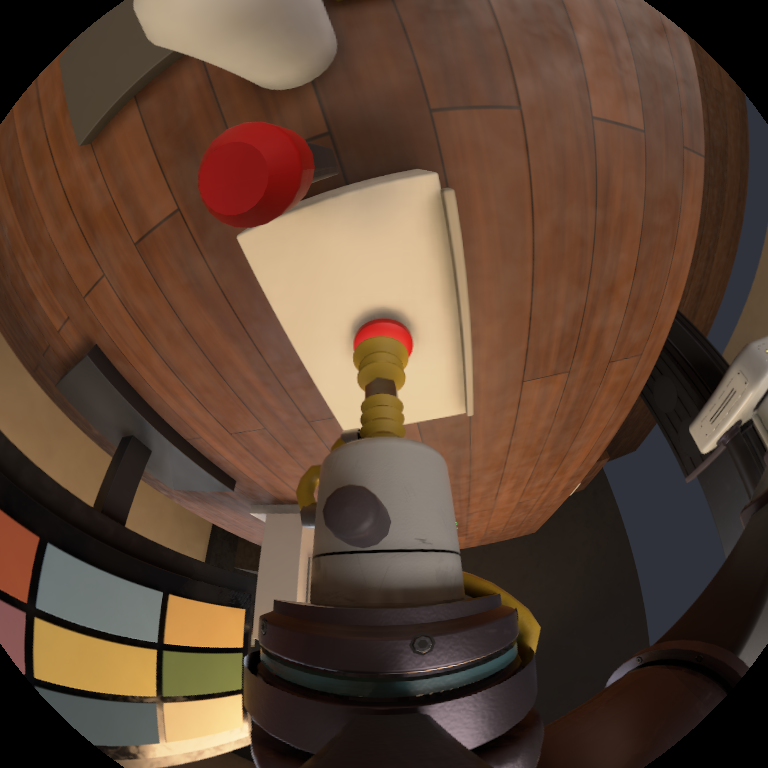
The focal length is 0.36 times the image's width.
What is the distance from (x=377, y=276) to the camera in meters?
0.172

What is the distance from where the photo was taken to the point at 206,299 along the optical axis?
0.837 ft

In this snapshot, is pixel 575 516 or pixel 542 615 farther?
pixel 575 516

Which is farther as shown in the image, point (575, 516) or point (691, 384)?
point (575, 516)

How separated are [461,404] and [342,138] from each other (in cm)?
26.2

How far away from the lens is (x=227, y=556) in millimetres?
1820

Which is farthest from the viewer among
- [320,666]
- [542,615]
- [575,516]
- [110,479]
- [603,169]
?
[575,516]

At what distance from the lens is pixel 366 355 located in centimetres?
11.7

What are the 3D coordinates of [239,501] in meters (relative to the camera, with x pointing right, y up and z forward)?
(-0.418, -0.340, 0.685)

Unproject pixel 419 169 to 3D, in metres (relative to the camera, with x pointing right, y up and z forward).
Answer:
(0.027, 0.162, 0.166)

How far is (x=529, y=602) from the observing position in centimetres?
120.0

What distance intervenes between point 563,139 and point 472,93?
0.092 metres

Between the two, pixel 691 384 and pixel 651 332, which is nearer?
pixel 651 332

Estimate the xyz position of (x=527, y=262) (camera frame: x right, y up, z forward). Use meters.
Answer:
(0.145, 0.122, 0.237)

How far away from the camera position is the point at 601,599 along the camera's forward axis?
1.011 metres

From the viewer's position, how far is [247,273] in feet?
0.788

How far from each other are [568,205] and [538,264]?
0.072 metres

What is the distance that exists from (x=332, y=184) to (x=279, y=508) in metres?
0.735

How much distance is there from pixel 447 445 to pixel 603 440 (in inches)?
16.23

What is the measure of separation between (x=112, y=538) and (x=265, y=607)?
0.380 meters

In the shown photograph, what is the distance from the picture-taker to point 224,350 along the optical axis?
1.008 ft

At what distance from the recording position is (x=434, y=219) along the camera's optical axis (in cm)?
14.5

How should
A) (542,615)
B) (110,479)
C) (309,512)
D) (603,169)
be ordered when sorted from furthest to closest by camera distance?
(542,615), (110,479), (603,169), (309,512)
